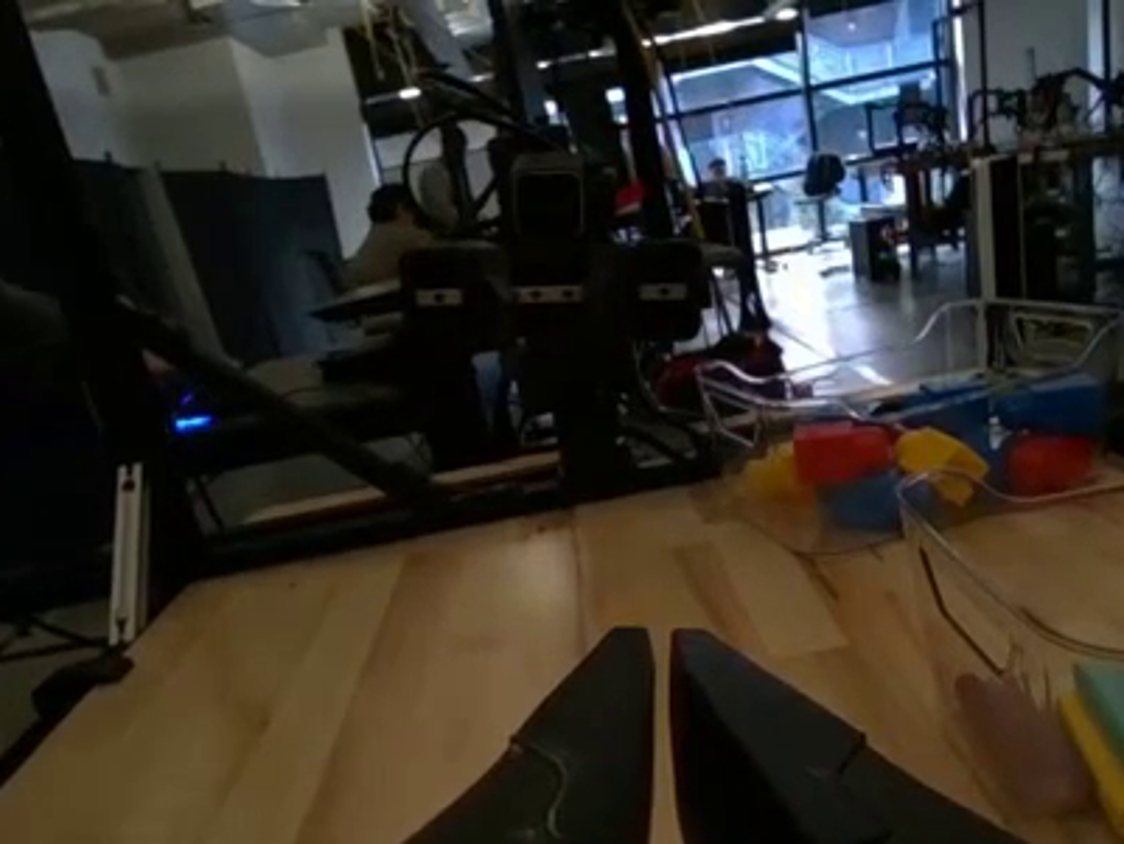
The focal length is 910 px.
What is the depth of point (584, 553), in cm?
66.3
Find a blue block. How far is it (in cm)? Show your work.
Location: (1058, 405)
Opposite edges: (993, 405), (1105, 405)
Span in pixels = 1105 - 993 = 112 px
Real span: about 7.5 cm
Depth = focal length * real span / span in pixels = 910 * 7.5 / 112 = 60.9 cm
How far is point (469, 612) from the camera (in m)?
0.60
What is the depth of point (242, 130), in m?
4.33
